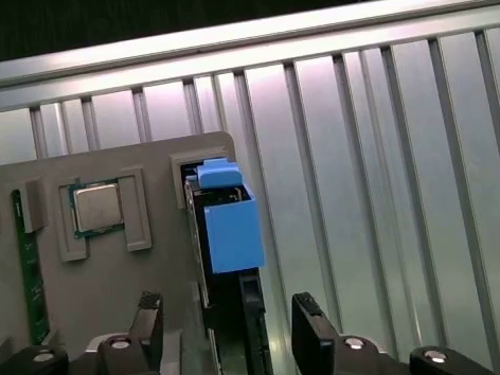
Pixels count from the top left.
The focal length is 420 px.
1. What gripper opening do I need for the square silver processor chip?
The square silver processor chip is approximately 32 mm in width.
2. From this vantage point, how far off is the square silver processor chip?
From where the picture was taken, the square silver processor chip is about 300 mm away.
